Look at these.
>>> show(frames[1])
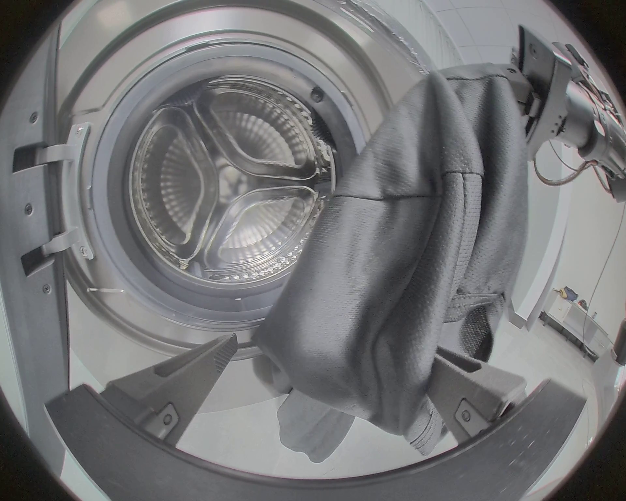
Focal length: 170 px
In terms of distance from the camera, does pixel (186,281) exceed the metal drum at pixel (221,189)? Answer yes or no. no
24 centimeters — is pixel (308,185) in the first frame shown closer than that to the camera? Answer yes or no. no
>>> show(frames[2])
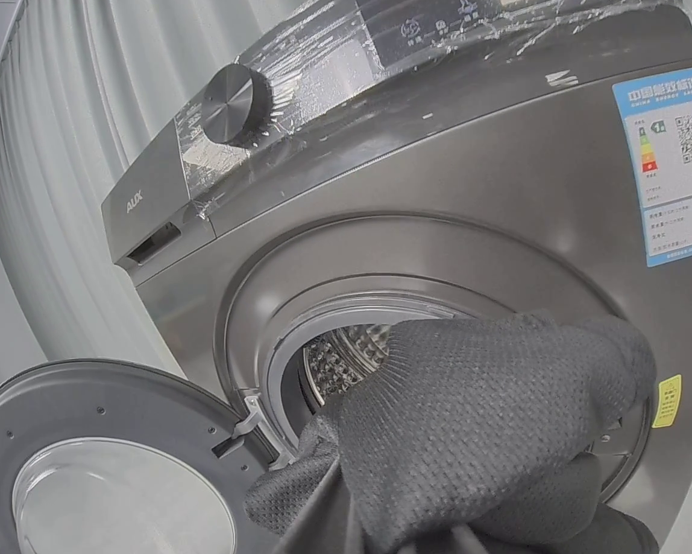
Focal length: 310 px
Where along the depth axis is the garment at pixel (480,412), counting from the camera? 6.2 centimeters
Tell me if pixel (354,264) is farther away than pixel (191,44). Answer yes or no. no
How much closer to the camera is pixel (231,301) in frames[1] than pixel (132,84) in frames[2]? 65.1 centimeters
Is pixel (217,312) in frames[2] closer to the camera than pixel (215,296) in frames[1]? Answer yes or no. no
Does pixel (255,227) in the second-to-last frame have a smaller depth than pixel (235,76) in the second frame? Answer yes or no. no
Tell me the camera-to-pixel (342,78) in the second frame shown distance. 17.6 centimeters
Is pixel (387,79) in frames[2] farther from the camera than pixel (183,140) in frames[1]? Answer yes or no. no
